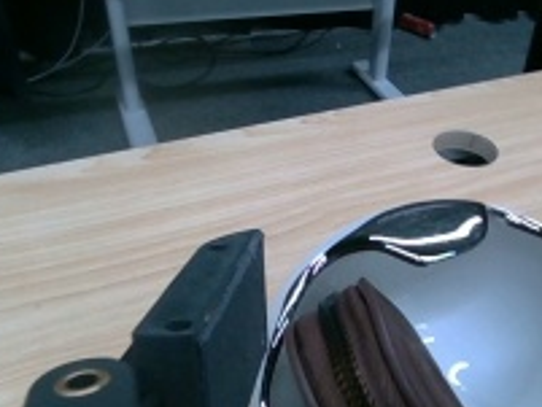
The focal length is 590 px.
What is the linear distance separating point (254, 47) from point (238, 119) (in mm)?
479

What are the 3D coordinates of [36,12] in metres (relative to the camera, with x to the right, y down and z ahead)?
(-0.620, -0.512, 1.708)

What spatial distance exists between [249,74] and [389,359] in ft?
6.128

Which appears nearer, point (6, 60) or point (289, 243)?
point (289, 243)

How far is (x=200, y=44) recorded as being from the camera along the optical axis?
2.100m

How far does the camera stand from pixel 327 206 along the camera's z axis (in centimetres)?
37.9

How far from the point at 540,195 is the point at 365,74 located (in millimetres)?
1594

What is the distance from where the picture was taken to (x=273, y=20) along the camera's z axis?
203.8cm

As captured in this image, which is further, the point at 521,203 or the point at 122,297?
the point at 521,203

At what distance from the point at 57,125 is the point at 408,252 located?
5.501ft

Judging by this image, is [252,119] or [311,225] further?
[252,119]

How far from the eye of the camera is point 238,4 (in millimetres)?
1629

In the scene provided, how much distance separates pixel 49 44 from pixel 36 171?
151.4cm

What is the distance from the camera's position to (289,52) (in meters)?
2.070

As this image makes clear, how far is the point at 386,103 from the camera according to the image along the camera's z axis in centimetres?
48.4

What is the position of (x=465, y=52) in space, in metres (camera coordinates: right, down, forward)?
(0.738, -0.574, 2.170)

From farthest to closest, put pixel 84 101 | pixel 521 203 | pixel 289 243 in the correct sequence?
pixel 84 101 → pixel 521 203 → pixel 289 243

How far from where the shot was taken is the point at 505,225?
199mm

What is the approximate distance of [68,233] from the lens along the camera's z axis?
0.360 metres

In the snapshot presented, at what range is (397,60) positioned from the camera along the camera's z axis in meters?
2.092

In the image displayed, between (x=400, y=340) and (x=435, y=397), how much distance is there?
0.052ft

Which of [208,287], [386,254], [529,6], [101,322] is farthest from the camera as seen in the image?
[529,6]

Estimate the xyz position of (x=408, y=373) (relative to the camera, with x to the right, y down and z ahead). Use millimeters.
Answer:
(32, 40, 133)
